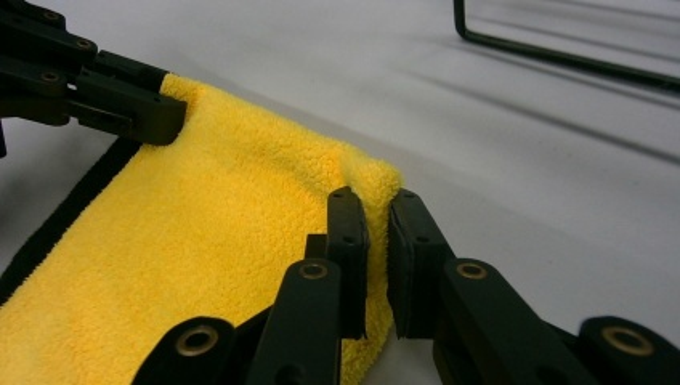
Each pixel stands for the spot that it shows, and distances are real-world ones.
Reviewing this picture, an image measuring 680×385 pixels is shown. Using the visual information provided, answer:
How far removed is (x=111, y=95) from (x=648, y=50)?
0.662 ft

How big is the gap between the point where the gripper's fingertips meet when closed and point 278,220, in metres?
0.029

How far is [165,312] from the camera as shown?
11.1cm

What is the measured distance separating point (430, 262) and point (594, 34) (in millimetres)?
125

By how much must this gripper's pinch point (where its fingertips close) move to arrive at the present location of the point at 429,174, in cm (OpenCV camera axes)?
(2.5, -1.5, 1.7)

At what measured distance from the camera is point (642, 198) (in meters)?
0.104

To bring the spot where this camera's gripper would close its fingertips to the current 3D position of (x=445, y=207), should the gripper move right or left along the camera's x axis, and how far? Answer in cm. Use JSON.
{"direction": "right", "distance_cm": 2.8}

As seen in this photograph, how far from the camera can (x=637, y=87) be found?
119 mm

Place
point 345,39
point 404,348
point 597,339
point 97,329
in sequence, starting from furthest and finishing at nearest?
point 345,39 → point 97,329 → point 404,348 → point 597,339

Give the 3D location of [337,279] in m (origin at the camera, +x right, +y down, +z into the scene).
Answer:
(0.000, 0.016, 0.064)

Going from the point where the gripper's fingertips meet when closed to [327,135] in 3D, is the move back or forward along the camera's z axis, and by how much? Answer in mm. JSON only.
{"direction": "forward", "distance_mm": 40}

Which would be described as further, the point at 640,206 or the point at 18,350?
the point at 18,350

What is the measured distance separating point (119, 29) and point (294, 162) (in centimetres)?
23.6

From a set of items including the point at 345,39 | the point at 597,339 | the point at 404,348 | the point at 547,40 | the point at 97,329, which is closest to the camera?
the point at 597,339

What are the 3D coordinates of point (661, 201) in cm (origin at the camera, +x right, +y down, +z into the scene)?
(9.5, 0.2, 10.2)

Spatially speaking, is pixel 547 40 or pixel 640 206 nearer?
pixel 640 206

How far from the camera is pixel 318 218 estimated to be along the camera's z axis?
11.0 cm

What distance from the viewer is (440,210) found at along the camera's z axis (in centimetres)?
12.2

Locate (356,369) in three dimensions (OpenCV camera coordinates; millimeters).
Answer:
(5, 46, 90)

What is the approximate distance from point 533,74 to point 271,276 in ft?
0.402

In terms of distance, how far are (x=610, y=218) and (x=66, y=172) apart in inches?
10.23

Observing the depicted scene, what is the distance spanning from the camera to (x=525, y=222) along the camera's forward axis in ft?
0.365

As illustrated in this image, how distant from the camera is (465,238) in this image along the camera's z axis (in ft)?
0.377

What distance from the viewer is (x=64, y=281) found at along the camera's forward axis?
0.136m

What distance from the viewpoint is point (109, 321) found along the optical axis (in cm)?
11.6

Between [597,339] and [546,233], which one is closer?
[597,339]

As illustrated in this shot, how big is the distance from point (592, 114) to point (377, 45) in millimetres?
95
